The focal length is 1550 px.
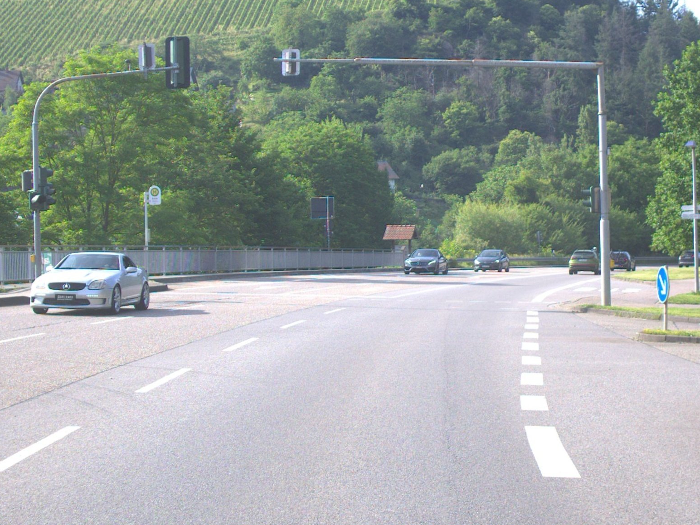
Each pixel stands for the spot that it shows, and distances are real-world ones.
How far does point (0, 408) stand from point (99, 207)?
5360 centimetres

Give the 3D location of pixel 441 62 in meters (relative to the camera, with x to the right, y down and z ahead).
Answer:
(2.23, -4.85, 38.04)

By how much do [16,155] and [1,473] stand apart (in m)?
50.0

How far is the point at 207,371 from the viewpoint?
18.5 m

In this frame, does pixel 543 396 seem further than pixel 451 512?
Yes

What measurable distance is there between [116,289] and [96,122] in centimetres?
3568

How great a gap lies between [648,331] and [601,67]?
32.2 feet

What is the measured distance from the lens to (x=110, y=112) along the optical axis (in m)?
66.1

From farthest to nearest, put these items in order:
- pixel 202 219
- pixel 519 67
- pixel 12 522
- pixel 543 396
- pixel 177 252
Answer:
pixel 202 219
pixel 177 252
pixel 519 67
pixel 543 396
pixel 12 522

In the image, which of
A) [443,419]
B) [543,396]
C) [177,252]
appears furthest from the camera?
[177,252]

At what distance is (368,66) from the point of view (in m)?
38.0

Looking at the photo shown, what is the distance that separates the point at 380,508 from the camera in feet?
30.1

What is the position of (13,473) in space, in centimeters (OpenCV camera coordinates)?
(-221, 138, 1022)

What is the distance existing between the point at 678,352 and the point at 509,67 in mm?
15093

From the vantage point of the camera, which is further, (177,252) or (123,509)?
(177,252)

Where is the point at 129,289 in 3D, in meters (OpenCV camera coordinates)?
(-4.55, 0.55, 32.06)

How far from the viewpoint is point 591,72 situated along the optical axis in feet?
124

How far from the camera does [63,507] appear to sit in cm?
896

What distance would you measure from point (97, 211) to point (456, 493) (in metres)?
56.7

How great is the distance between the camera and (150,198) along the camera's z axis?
6843cm

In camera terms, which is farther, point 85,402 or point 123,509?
point 85,402

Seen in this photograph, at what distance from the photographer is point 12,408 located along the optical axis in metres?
14.0

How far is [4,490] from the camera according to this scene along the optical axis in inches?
377
